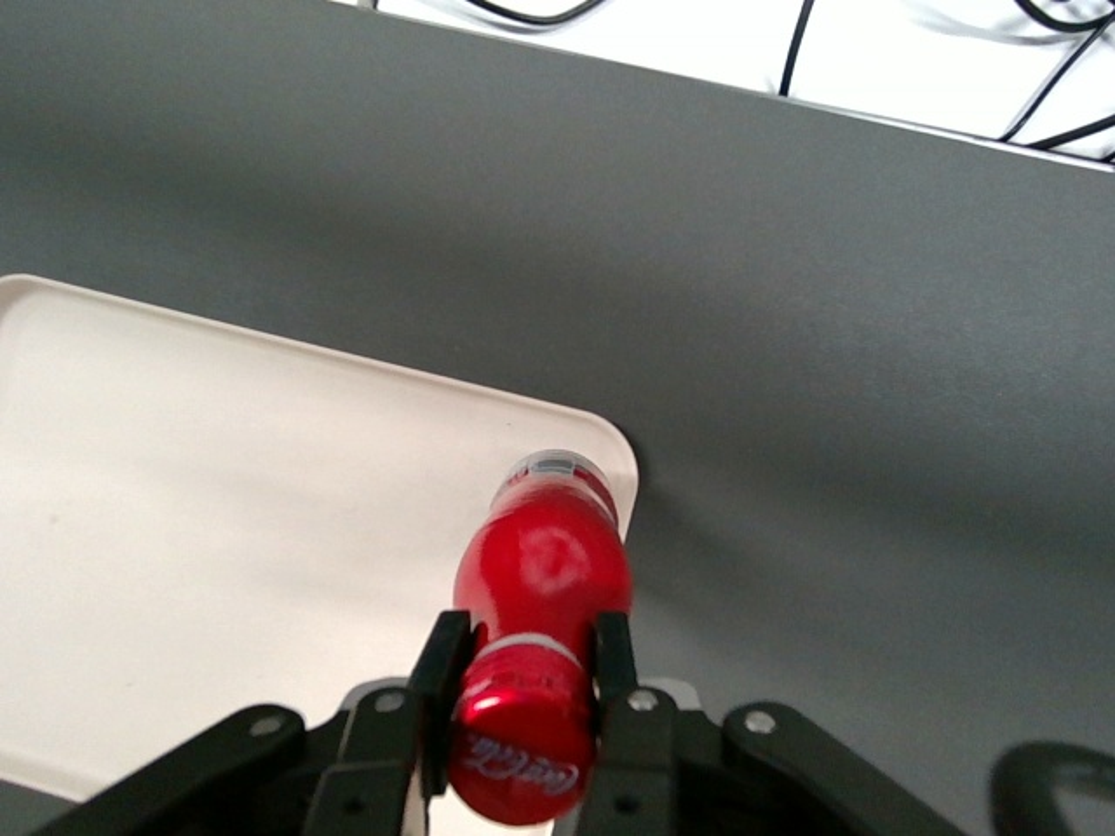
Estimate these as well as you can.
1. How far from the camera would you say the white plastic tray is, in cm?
35.5
